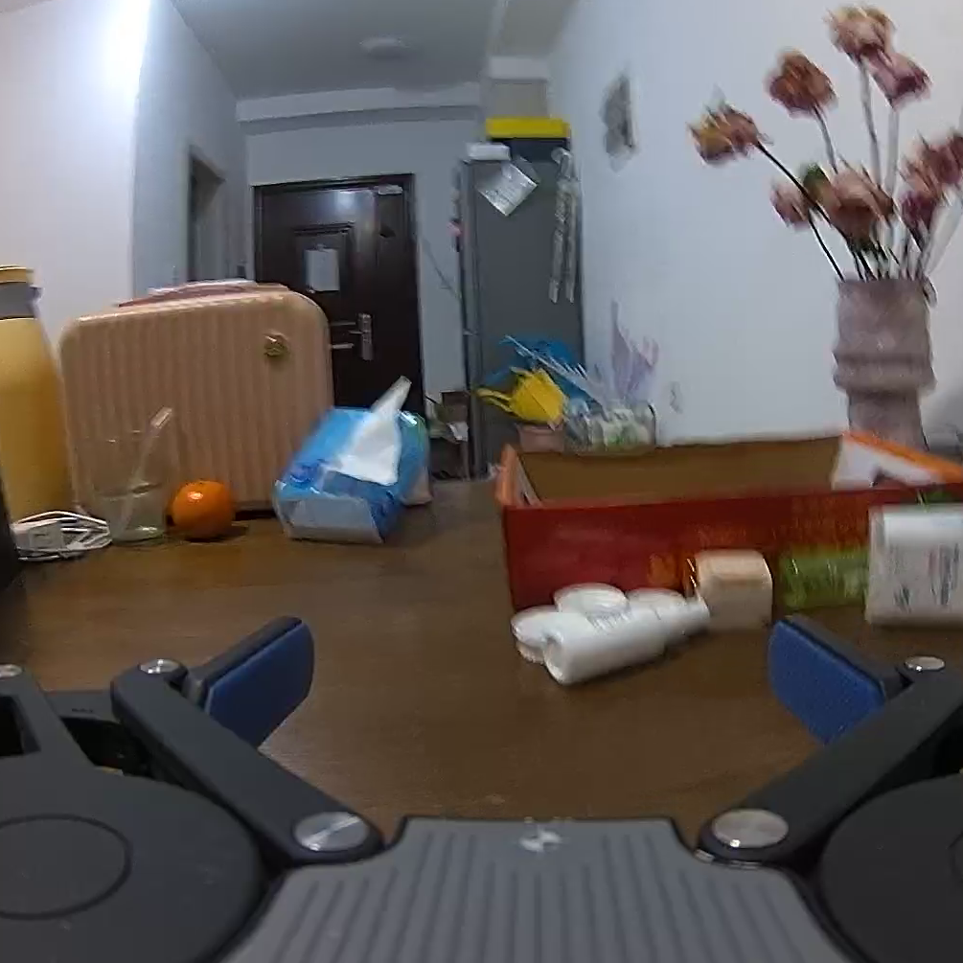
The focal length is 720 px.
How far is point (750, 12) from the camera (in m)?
1.434
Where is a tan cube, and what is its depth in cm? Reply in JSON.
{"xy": [732, 588], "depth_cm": 40.1}
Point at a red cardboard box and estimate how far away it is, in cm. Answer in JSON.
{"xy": [672, 541], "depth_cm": 44.1}
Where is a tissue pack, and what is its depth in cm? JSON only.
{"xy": [354, 479], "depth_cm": 58.9}
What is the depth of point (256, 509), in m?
0.724
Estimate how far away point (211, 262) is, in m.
3.975
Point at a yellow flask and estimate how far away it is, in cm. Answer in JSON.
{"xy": [15, 392], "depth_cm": 64.9}
